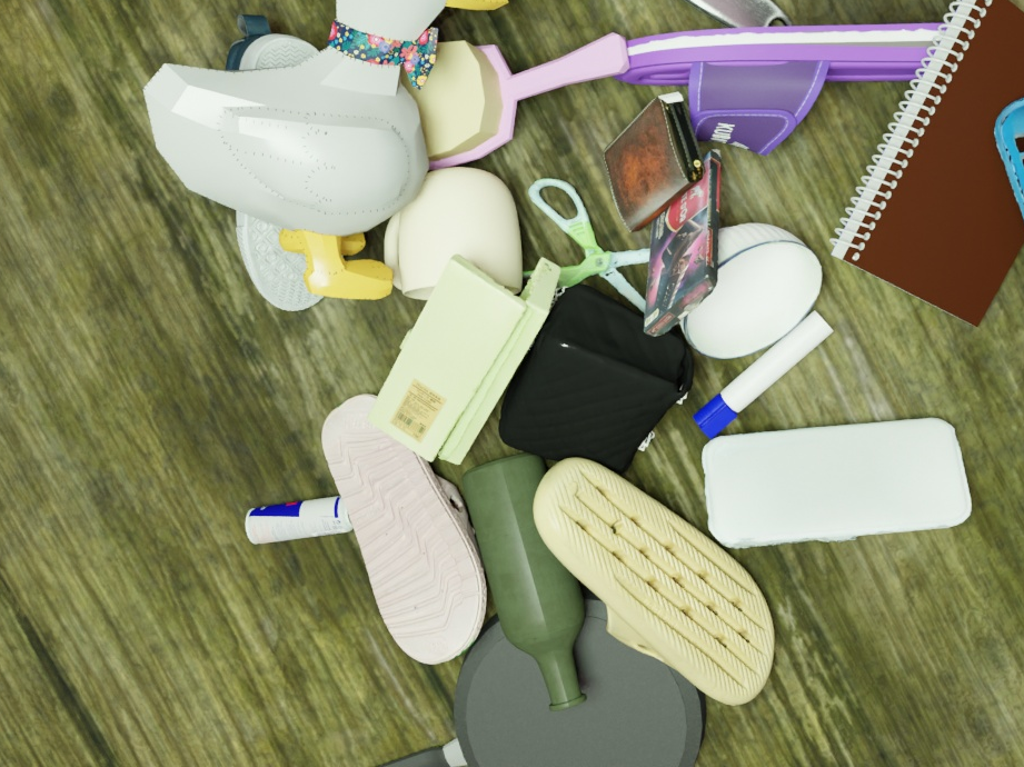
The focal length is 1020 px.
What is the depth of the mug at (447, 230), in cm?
82.7
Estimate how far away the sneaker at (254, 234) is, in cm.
84.2
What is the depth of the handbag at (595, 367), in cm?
81.4
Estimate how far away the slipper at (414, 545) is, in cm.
88.1
